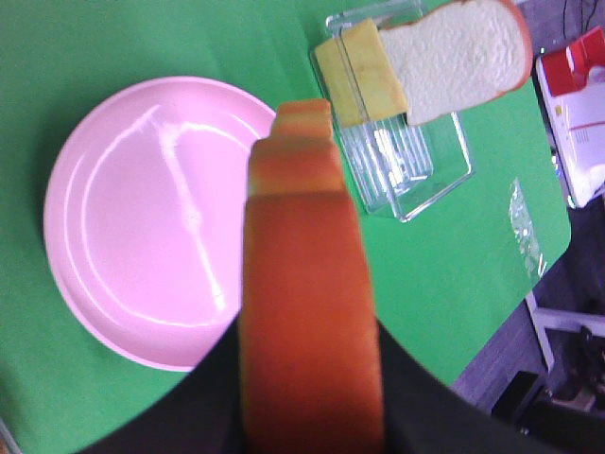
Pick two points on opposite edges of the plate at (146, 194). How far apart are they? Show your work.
Actual size ~ 18.6 cm
Opposite edges: (124, 356), (174, 77)
Apparent size = sqrt((174 - 124)**2 + (356 - 77)**2) = 283 px
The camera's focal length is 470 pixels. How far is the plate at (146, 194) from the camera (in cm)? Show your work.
Distance from the camera = focal length * actual size / apparent size = 470 * 18.6 / 283 = 30.9 cm
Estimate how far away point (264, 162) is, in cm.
8.0
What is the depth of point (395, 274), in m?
0.494
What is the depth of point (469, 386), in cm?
176.3
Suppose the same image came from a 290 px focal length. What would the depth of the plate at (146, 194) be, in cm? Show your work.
Distance from the camera = focal length * actual size / apparent size = 290 * 18.6 / 283 = 19.1 cm
